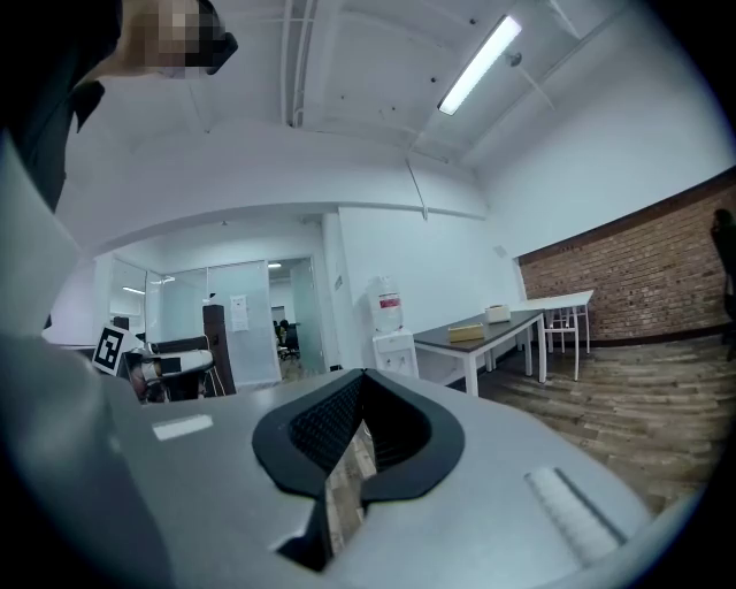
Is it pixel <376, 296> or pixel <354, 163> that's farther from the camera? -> Pixel <354, 163>.
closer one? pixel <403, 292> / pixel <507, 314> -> Pixel <507, 314>.
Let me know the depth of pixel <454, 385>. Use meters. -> Approx. 1.68 m.
